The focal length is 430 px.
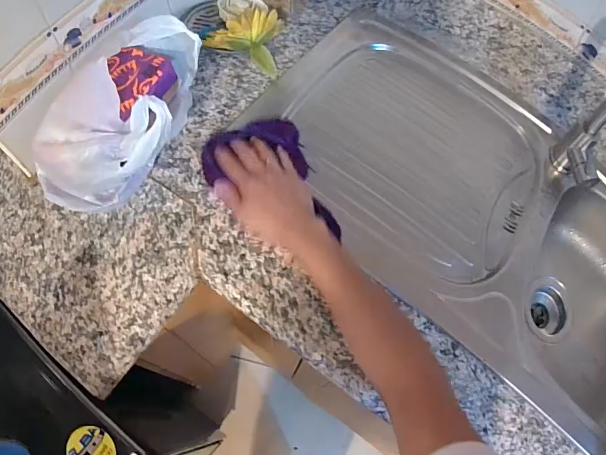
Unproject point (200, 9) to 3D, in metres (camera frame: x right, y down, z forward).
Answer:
(-0.153, -0.377, 0.642)

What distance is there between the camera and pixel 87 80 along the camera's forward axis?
42.7cm

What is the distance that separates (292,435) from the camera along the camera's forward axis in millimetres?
1137

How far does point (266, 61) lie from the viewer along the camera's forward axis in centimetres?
61.6

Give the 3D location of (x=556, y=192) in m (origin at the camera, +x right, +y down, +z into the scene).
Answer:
(0.402, -0.067, 0.579)

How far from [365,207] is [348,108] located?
165mm

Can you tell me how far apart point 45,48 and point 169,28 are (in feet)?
0.539

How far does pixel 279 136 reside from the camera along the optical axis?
0.533 m

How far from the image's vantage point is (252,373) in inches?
47.15

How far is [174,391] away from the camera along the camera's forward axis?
3.508ft

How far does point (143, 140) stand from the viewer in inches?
15.25

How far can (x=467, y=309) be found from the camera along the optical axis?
488mm

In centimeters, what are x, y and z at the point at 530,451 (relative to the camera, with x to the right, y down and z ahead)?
(29.7, 25.4, 41.5)

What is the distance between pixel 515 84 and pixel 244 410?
1.086 m

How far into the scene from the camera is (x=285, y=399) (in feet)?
3.793
